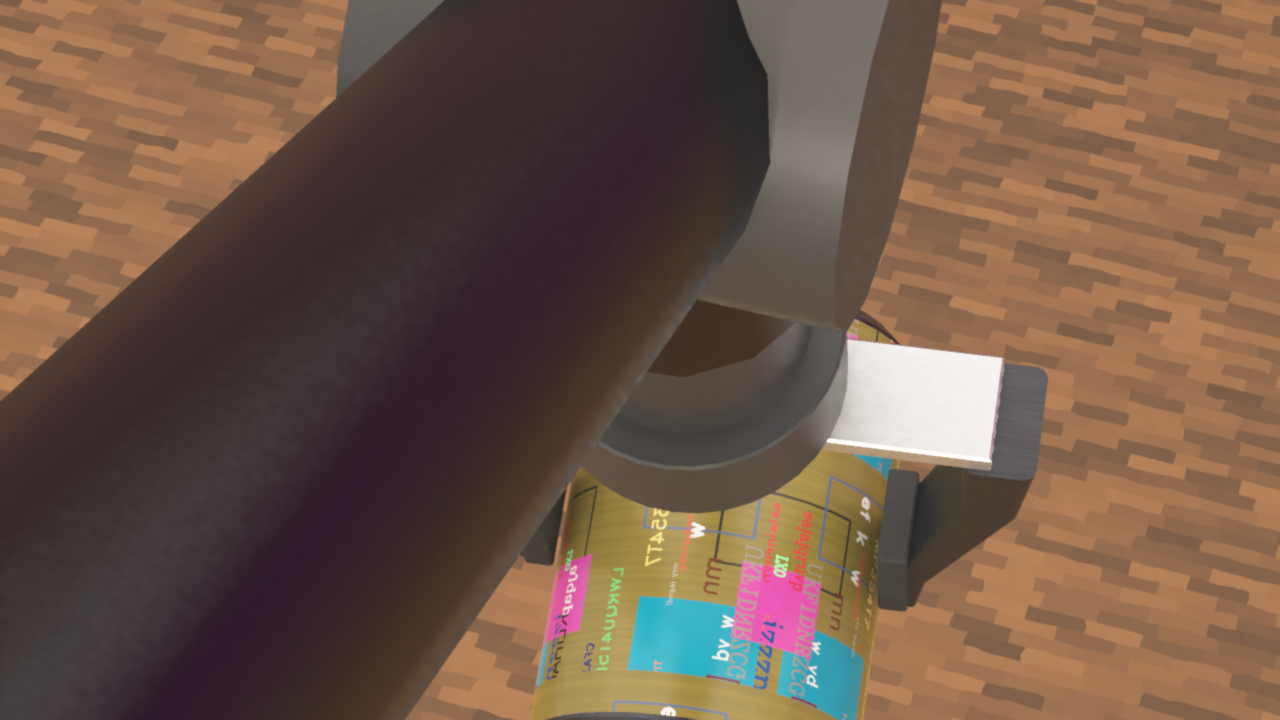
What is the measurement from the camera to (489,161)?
0.444m

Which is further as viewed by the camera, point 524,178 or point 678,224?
point 678,224

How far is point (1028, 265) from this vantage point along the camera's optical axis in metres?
2.289

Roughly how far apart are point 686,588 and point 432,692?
1.290 meters

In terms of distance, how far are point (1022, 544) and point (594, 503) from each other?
1366 millimetres

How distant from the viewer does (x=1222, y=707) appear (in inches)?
80.44

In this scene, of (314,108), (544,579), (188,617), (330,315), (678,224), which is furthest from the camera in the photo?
(314,108)

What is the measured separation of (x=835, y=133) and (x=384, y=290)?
0.453 ft

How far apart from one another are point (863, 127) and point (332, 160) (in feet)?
0.401

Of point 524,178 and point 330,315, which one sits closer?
point 330,315

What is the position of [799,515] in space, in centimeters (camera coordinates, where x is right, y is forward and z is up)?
(3.5, 77.1, -3.4)

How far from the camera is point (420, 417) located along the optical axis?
0.393m

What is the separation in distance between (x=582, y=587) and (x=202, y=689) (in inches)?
17.42

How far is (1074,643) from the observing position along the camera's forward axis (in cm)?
207.3

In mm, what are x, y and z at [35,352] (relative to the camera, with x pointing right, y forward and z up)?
(-382, 2214, 5)

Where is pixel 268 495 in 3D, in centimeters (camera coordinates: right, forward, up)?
(-3.8, 36.1, -1.4)

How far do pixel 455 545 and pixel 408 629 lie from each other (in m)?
0.017

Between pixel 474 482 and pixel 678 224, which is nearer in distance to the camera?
pixel 474 482

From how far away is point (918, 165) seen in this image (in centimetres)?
235.2

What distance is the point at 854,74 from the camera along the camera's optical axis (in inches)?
20.70

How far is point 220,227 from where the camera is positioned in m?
0.420

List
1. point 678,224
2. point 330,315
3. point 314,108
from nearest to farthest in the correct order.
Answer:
point 330,315
point 678,224
point 314,108

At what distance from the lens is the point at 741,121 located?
20.23 inches
